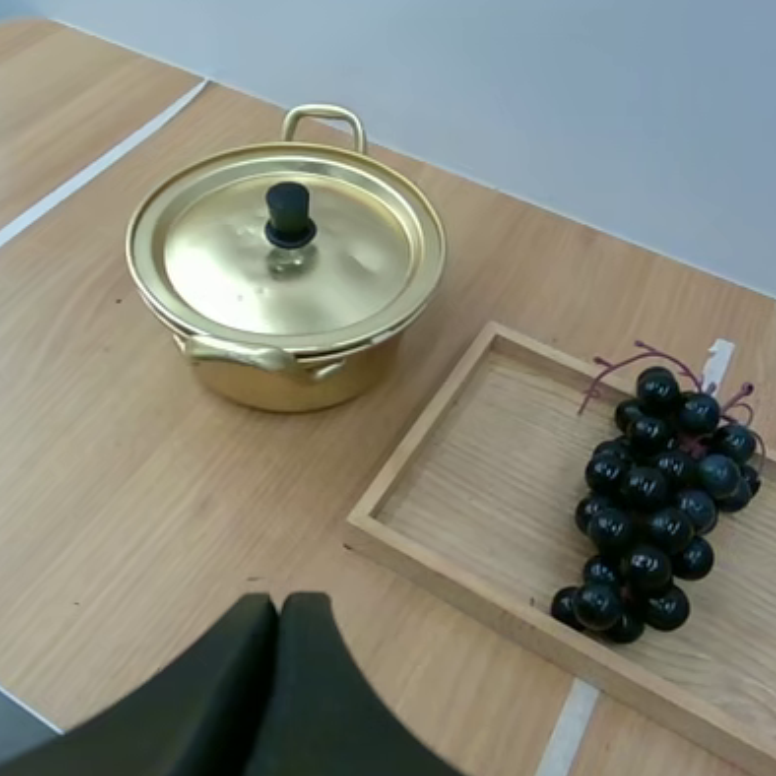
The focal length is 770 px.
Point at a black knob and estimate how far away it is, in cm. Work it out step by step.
Location: (288, 227)
Endpoints: (291, 182), (291, 247)
Span in pixels = 247 - 182 = 65 px
Actual span: about 3.3 cm
Distance from the camera = focal length * actual span / span in pixels = 770 * 3.3 / 65 = 39.1 cm
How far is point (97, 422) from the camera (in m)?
0.422
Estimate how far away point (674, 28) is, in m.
0.426
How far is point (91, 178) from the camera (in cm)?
54.9
